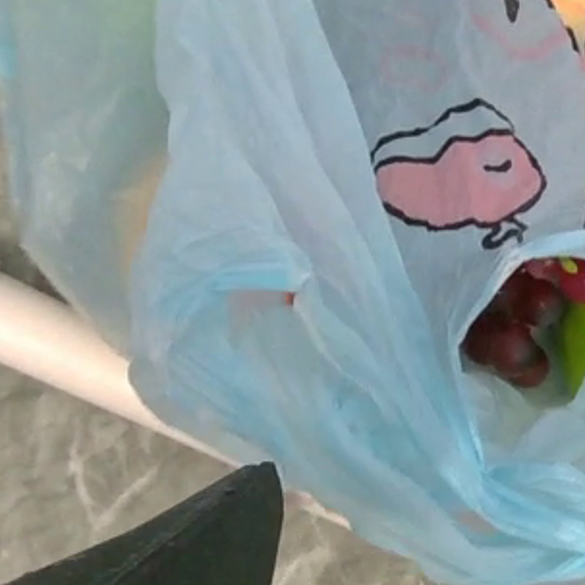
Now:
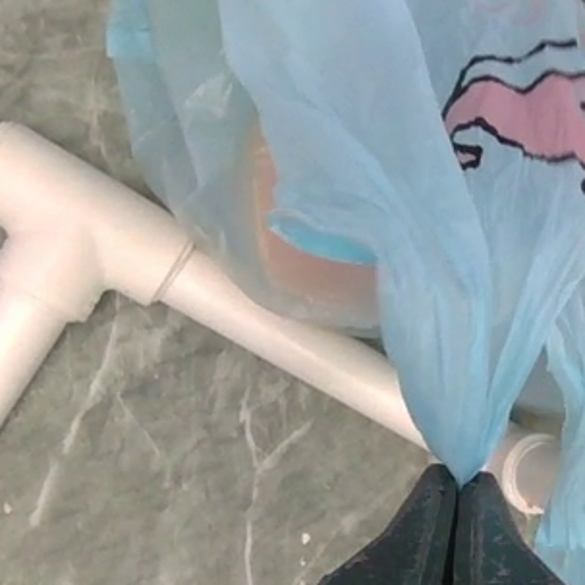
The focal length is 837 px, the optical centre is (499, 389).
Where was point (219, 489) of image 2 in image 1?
[47, 553]
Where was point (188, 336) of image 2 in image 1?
out of view
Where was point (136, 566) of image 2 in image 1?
out of view
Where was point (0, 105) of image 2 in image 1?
out of view
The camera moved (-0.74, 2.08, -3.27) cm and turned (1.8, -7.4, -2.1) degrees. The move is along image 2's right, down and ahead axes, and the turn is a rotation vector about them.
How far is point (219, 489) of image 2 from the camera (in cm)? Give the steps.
Same point in image 1: (47, 553)
Lens distortion: small
Without the rotation = (47, 553) rotated by (-1.8, 7.4, 2.1) degrees = (170, 556)
Disparity in y = 556 - 489 = 67 px
Pixels from centre = 556 - 389 = 167 px
Depth = (focal length × move down - pixels from centre × move ahead) / disparity = (837 × 2.08 - 167 × (-3.27)) / 67 = (1740.96 - (-546.09)) / 67 = 2287.05 / 67 = 34.1 cm
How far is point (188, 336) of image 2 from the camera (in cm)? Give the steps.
Same point in image 1: out of view, so can't triangulate
Estimated depth ≈ 32.5 cm
